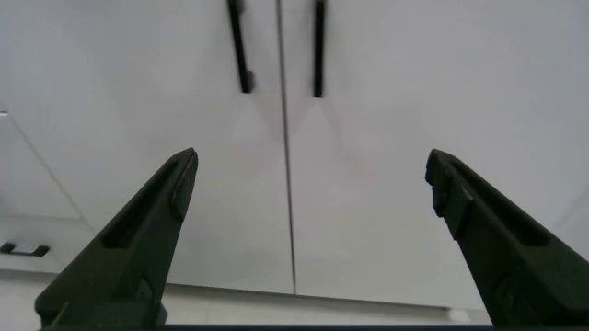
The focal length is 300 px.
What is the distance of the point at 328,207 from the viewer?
467mm

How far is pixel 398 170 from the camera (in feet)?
1.33

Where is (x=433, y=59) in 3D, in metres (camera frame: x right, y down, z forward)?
(0.149, -0.111, 0.309)

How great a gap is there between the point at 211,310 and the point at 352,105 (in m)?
0.60

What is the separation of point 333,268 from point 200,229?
0.849 feet

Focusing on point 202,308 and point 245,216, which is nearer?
point 245,216

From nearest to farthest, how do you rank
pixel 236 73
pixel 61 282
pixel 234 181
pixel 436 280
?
1. pixel 61 282
2. pixel 236 73
3. pixel 234 181
4. pixel 436 280

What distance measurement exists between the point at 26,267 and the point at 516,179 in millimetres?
1024

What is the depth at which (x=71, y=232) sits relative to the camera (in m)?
0.60

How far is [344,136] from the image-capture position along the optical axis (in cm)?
38.0

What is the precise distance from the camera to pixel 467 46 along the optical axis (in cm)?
29.7

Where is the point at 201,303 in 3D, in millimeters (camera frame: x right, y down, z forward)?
(-213, 330, 714)

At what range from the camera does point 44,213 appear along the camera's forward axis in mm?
566

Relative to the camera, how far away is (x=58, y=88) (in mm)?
381

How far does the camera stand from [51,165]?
1.568ft

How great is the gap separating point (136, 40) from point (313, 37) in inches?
7.70

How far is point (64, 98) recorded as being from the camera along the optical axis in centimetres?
39.0

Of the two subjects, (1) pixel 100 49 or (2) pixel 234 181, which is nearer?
(1) pixel 100 49

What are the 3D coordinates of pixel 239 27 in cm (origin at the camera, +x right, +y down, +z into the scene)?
(-4.9, -13.4, 28.8)

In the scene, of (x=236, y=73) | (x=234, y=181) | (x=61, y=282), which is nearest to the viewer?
(x=61, y=282)

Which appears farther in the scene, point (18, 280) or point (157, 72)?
point (18, 280)

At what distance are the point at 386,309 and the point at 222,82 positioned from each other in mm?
609

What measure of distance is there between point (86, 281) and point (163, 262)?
0.085 ft
